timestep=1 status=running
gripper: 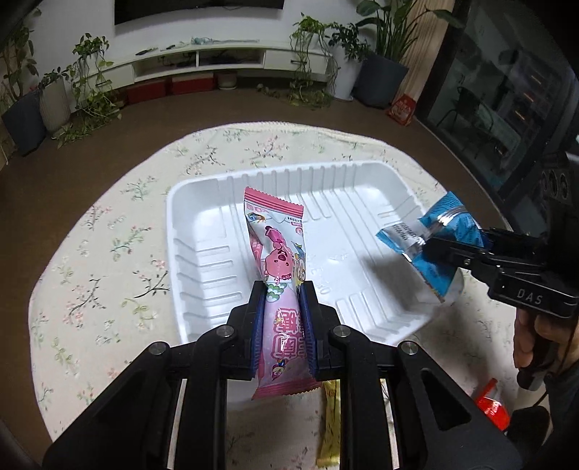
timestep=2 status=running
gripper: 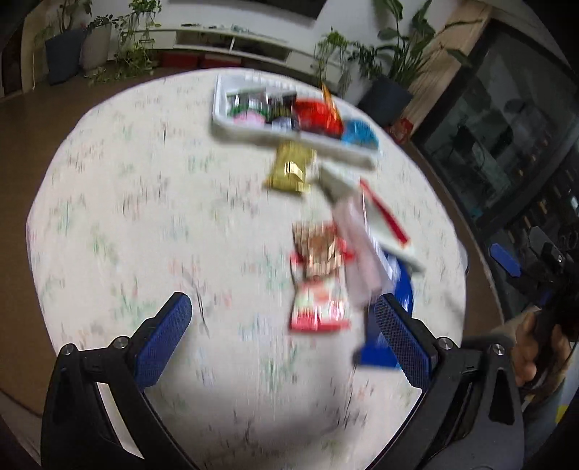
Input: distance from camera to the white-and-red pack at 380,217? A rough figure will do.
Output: About 268mm.
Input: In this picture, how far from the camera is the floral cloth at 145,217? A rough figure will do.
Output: I'd estimate 200mm.
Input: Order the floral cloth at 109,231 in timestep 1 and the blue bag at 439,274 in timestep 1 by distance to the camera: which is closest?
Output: The blue bag is closer to the camera.
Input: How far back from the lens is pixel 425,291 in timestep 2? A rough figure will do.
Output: I'd estimate 300mm.
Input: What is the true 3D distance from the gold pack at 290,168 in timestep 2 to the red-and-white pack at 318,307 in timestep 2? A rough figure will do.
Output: About 179mm apart.
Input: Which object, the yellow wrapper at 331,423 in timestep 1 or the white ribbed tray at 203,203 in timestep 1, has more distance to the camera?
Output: The white ribbed tray, by depth.
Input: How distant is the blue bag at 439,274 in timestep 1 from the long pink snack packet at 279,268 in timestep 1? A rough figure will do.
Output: My estimate is 142mm.
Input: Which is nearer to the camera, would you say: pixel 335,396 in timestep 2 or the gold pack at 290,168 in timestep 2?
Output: The closer one is pixel 335,396 in timestep 2.
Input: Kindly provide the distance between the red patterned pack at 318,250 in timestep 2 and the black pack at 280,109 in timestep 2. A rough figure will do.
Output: About 257mm, straight-line.
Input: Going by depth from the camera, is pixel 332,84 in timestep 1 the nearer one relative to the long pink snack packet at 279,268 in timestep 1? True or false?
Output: False
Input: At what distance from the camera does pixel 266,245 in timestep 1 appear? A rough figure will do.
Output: It's about 134mm away.
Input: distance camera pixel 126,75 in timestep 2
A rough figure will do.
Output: Looks like 1279mm.
